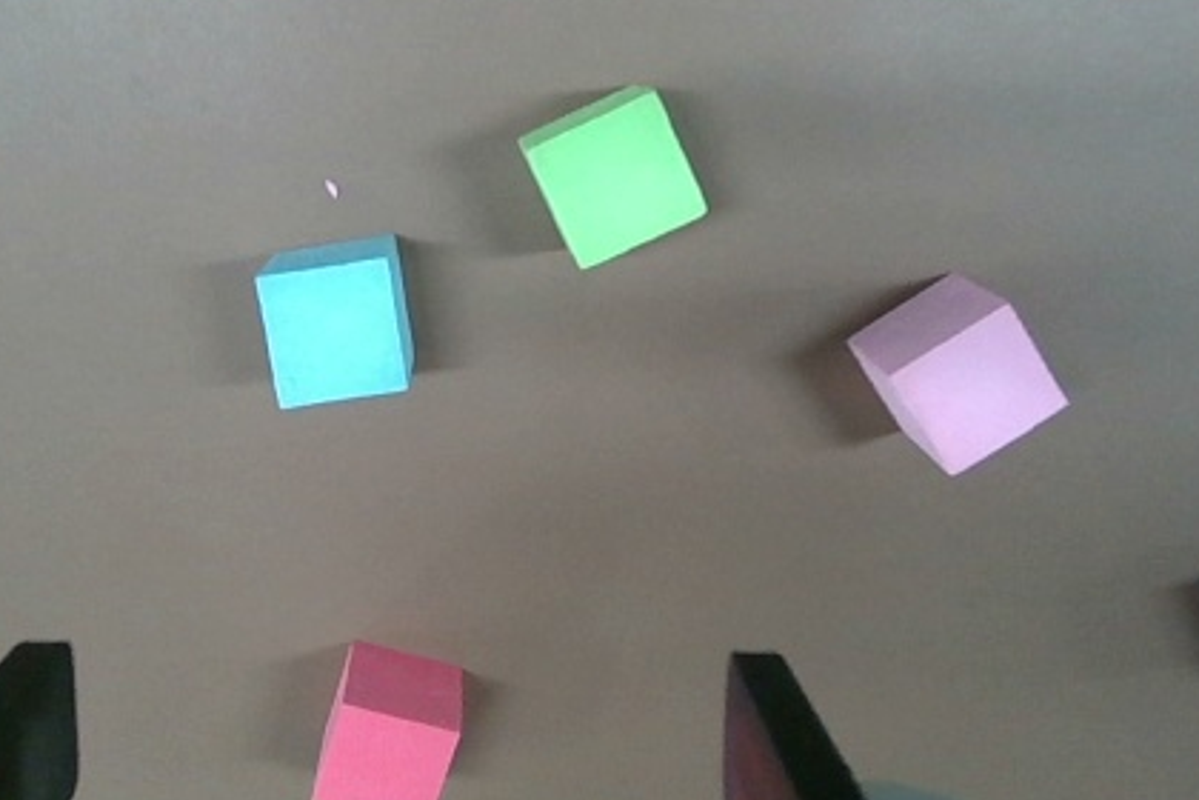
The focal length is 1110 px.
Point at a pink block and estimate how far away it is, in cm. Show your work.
Position in the image: (395, 721)
Edge pixels: (328, 721), (452, 752)
Size in the image = √((452 − 328)² + (752 − 721)²) = 128 px
True size ≈ 6.3 cm
Depth = focal length × true size / size in the image = 1110 × 6.3 / 128 = 54.6 cm
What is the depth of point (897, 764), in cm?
61.5
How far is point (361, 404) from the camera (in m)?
0.56
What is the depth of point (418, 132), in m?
0.53
